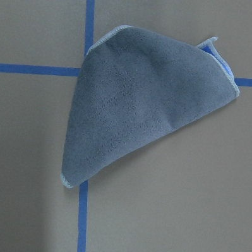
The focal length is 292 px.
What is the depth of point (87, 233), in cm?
35.6
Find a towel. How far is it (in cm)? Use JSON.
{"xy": [143, 107], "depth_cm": 34.8}
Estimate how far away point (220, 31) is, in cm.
37.4
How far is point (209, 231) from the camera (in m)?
0.373
